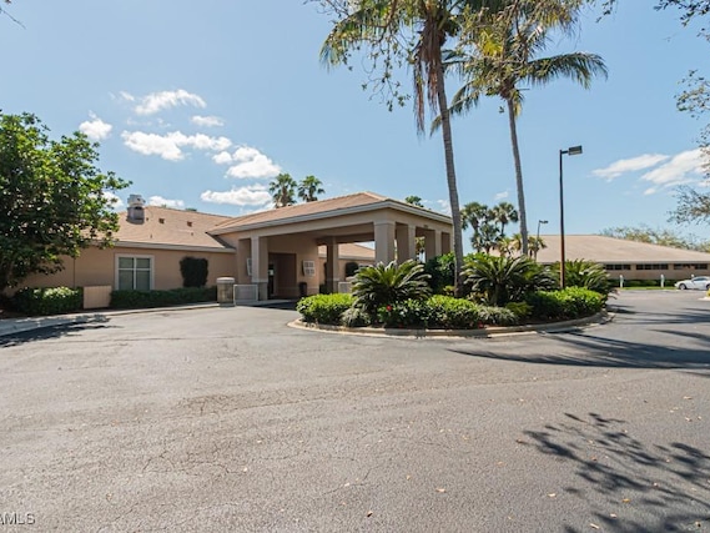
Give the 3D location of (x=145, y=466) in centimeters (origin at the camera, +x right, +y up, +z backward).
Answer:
(-174, -165, -324)

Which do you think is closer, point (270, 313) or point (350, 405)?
point (350, 405)

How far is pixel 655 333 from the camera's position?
10.2m

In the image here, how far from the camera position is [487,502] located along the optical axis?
108 inches

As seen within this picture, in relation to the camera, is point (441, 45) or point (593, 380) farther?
point (441, 45)

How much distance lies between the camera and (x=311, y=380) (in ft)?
19.4

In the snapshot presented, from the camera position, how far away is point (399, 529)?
96.8 inches

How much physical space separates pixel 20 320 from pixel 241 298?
8700 millimetres

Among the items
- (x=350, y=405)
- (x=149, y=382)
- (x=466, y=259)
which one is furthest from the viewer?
(x=466, y=259)

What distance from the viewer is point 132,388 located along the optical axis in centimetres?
544

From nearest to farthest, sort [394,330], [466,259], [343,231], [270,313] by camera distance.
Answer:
[394,330] < [466,259] < [270,313] < [343,231]

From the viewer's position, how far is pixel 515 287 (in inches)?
472

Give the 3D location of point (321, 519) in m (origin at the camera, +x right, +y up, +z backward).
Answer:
(-0.22, -1.64, -2.55)

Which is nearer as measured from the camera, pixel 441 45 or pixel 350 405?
pixel 350 405

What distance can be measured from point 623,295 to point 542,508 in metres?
28.7

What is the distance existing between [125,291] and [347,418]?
54.3 feet

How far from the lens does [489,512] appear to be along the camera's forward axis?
264 cm

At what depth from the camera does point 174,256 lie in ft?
66.5

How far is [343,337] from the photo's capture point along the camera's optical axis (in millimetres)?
9730

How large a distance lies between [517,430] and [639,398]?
2161mm

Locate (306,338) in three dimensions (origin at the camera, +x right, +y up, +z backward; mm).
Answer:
(-1188, -1759, -9570)

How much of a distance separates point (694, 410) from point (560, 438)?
2.07 m

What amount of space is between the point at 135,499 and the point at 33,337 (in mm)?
9885
